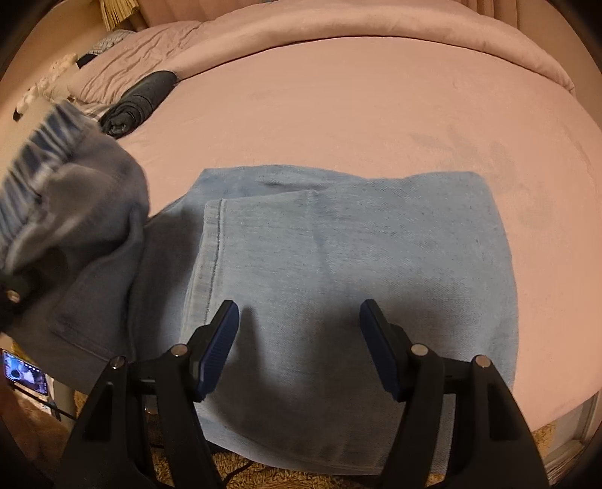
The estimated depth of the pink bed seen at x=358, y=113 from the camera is 19.3 centimetres.
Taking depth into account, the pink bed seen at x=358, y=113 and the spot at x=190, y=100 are 34.3 centimetres apart.
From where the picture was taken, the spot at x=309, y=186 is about 13.9 centimetres away.
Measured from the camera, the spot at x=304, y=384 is 9.8 centimetres away.
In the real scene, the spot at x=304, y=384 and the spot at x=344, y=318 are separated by 3.8 centimetres, point to point.
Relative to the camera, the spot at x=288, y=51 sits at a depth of 34.6 centimetres.
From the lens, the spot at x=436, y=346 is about 9.2 centimetres away.
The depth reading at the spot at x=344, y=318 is 10.8 centimetres.
